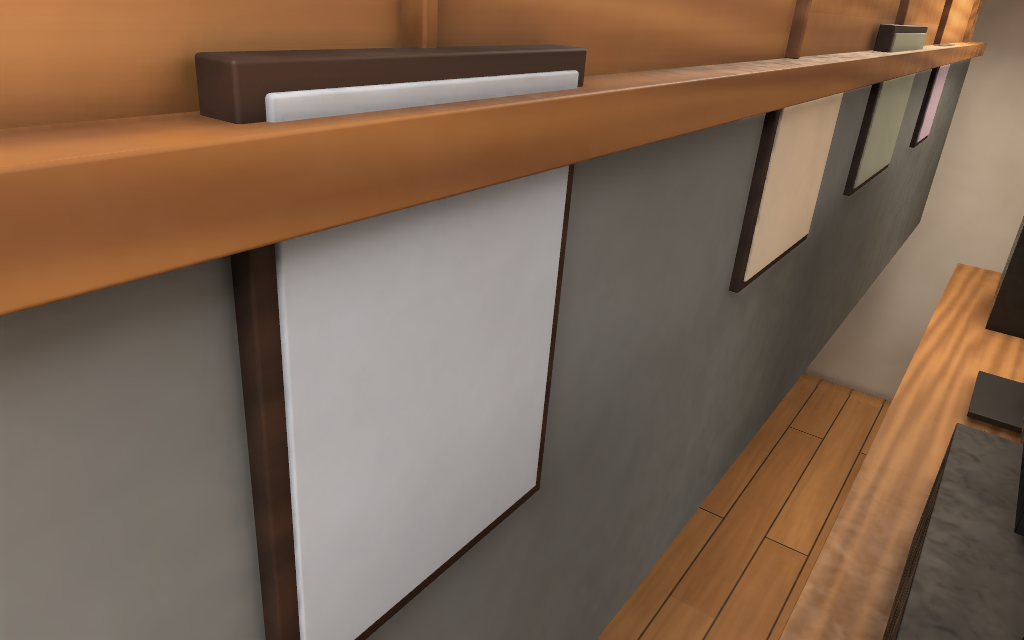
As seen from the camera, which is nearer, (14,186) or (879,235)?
(14,186)

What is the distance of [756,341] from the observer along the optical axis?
42.77 inches

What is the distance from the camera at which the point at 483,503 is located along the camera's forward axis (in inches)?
19.32

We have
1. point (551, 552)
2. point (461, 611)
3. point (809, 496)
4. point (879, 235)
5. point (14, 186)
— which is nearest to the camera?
point (14, 186)

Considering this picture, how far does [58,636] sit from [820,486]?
276.7 cm

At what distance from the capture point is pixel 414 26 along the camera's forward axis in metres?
0.35

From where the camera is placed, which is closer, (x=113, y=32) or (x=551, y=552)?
(x=113, y=32)

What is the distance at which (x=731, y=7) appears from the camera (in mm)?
681

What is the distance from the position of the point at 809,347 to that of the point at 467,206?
4.250 ft

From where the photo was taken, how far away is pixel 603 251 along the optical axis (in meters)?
0.56

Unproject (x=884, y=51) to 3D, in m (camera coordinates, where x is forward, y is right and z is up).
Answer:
(1.204, 0.614, 0.443)

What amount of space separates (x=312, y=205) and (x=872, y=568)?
47.53 inches

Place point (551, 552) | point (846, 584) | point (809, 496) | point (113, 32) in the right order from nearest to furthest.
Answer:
point (113, 32), point (551, 552), point (846, 584), point (809, 496)

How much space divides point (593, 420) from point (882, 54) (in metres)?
0.85

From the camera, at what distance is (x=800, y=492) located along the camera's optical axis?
2626mm

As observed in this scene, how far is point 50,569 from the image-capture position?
0.26 metres

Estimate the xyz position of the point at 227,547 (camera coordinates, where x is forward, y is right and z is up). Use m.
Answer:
(0.331, -0.129, -0.103)

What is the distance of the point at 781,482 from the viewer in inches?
105.24

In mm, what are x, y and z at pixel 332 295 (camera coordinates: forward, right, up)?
(317, -78, 11)

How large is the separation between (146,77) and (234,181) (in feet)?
0.19

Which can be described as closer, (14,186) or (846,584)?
(14,186)

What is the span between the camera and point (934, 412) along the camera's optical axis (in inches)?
65.75

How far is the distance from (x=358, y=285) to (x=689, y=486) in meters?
0.79
